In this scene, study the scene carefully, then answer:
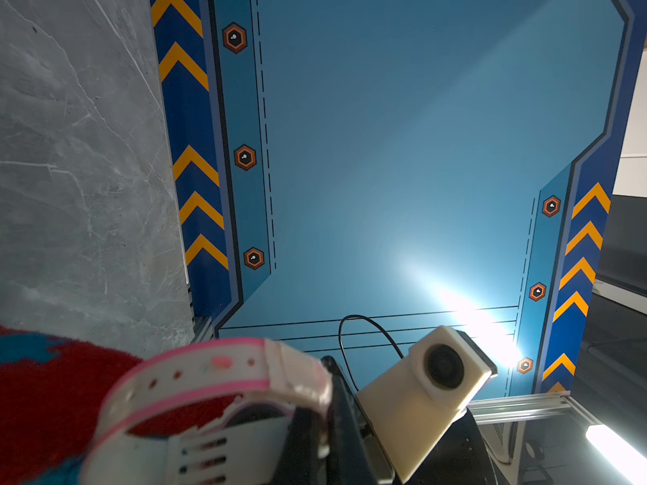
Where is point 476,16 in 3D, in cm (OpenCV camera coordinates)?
(29.2, -40.3, 50.9)

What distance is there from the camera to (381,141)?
552 millimetres

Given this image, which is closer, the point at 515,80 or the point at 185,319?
the point at 185,319

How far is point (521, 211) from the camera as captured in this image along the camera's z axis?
1.995 feet

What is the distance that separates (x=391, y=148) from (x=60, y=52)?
49.1 cm

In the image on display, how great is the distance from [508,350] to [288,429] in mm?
810

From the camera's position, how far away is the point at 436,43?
51.5cm

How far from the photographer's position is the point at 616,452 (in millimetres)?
585

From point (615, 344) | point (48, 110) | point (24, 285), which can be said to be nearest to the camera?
point (24, 285)

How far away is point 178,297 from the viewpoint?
1.509 feet

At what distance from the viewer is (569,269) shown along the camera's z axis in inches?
25.62

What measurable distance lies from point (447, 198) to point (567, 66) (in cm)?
33.4

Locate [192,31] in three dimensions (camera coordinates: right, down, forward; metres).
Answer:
(-0.235, -0.355, 0.484)

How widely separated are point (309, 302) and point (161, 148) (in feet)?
1.312

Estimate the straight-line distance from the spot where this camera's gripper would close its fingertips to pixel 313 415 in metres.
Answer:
0.021

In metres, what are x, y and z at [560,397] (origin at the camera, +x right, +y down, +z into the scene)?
(0.630, 0.386, 0.724)

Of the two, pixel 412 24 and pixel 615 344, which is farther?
pixel 615 344

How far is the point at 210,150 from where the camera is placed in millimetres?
534

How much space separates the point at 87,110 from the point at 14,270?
0.162 metres

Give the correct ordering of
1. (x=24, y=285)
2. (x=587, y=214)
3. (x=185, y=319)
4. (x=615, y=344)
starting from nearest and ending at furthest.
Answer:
(x=24, y=285), (x=185, y=319), (x=587, y=214), (x=615, y=344)

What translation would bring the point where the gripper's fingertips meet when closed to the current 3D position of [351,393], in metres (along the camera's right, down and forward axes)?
(0.017, 0.040, 0.076)

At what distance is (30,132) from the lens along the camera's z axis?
21.4 cm

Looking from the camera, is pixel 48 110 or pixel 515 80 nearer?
pixel 48 110

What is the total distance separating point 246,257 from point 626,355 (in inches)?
97.47

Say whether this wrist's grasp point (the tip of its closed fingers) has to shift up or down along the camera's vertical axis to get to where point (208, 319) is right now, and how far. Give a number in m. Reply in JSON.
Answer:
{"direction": "down", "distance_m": 0.108}

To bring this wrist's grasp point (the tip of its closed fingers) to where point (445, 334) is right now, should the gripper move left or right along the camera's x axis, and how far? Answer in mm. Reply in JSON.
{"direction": "right", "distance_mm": 69}

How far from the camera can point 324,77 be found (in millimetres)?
517
